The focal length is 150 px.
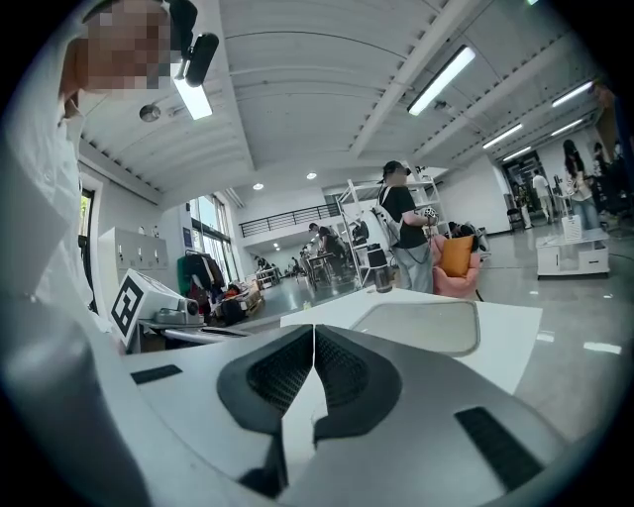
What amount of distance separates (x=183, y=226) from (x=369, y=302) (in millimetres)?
4123

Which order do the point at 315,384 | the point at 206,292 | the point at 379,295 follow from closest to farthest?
the point at 315,384 → the point at 379,295 → the point at 206,292

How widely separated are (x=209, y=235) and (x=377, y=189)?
5.41 meters

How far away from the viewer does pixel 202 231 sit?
419.0 cm

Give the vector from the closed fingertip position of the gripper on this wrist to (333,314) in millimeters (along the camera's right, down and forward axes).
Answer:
(85, 235, 544)

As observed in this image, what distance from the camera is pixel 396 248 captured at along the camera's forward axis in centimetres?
134.2

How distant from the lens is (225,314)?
220.6 centimetres

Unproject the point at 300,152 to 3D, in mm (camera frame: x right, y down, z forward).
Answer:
(-293, -1867, 2500)

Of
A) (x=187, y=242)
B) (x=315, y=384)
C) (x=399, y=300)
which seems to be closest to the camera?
(x=315, y=384)

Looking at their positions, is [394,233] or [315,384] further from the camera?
[394,233]

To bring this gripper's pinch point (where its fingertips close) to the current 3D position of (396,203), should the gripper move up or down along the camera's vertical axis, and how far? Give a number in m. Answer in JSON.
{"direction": "up", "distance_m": 0.487}

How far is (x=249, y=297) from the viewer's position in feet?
9.53

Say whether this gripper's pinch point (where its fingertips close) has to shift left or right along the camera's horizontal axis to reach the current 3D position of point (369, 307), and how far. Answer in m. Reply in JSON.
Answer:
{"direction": "right", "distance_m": 0.238}

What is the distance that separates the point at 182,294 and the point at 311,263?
282.4 cm

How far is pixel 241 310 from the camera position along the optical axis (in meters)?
2.47

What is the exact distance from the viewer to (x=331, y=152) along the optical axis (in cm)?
269.1

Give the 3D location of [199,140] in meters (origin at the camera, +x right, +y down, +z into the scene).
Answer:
(-1.596, -1.525, 1.447)

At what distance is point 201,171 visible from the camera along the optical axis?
6.785ft

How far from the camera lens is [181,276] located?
2.27m

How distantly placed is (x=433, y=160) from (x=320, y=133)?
363.2cm

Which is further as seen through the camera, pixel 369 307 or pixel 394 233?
pixel 394 233

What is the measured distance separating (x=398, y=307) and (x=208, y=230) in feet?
19.35

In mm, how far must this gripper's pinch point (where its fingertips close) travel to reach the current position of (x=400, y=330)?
397

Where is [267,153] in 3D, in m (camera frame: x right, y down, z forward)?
(-0.851, -1.718, 2.299)

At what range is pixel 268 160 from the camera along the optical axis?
2.41m

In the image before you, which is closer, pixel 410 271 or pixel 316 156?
pixel 410 271

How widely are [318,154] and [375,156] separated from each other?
1.32 meters
